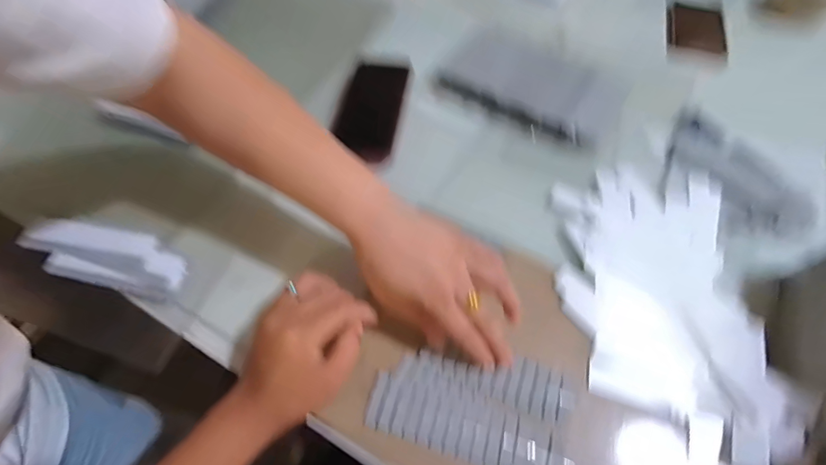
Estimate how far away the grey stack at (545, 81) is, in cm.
51.5
